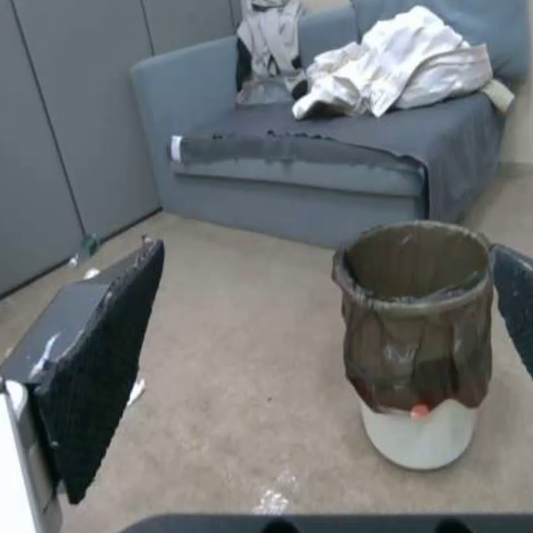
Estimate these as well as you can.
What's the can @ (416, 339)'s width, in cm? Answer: About 22.0 centimeters across.
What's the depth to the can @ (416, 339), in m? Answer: Depth: 0.555 meters.
